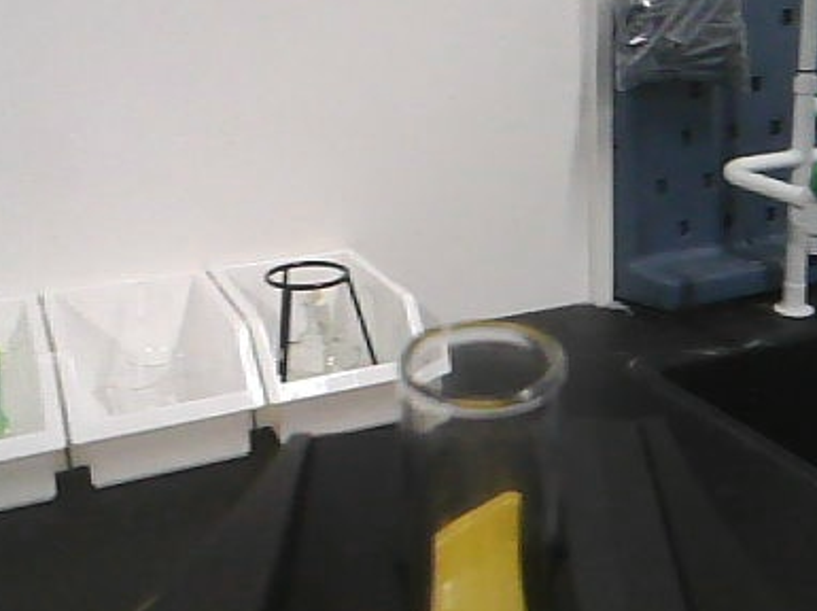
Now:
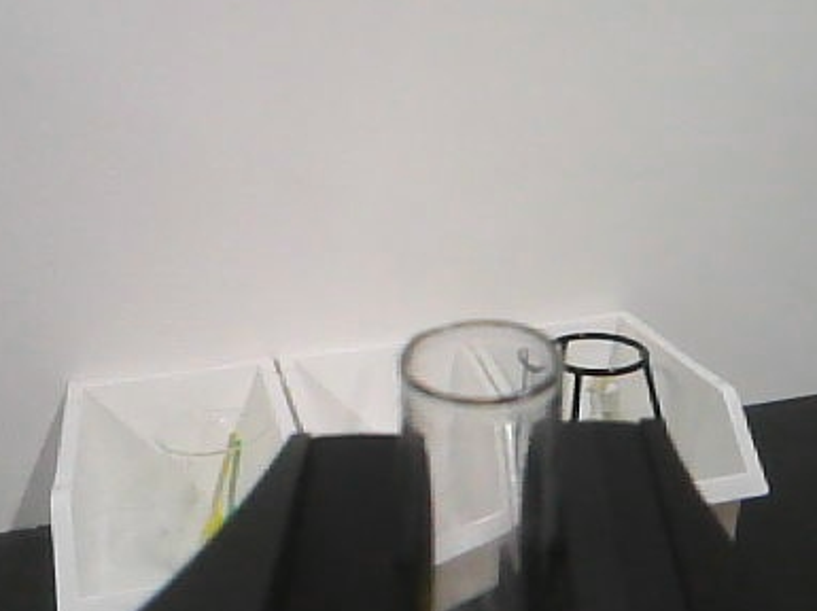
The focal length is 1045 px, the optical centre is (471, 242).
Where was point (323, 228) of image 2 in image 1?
[77, 182]
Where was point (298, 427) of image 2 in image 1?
[49, 337]
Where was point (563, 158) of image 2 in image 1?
[286, 121]
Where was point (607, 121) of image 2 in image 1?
[322, 91]
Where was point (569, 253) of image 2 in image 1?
[297, 201]
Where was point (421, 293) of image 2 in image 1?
[168, 236]
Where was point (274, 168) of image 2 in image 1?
[30, 132]
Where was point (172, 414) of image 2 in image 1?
out of view
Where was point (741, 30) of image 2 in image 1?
[430, 17]
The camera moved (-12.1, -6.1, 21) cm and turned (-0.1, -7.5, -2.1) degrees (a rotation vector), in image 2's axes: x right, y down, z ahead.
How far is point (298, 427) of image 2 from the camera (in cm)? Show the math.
In image 1: (49, 337)
Lens distortion: small
Corrected for the turn = (49, 337) rotated by (0.1, 7.5, 2.1) degrees = (198, 319)
Shift in y = 319 − 427 = -108 px
Pixels from centre = 319 − 242 = 77 px
Depth = (focal length × move down − pixels from centre × move ahead) / shift = (1045 × (-6.1) − 77 × 21) / (-108) = (-6374.5 − 1617) / (-108) = -7991.5 / (-108) = 74.0 cm
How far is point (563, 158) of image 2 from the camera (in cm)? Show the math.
In image 1: (286, 121)
Lens distortion: small
Corrected for the turn = (286, 121) rotated by (0.1, 7.5, 2.1) degrees = (429, 117)
Shift in x = 429 − 563 = -134 px
Pixels from centre = 429 − 471 = -42 px
Depth = (focal length × move right − pixels from centre × move ahead) / shift = (1045 × (-12.1) − (-42) × 21) / (-134) = (-12644.5 − (-882)) / (-134) = -11762.5 / (-134) = 87.8 cm
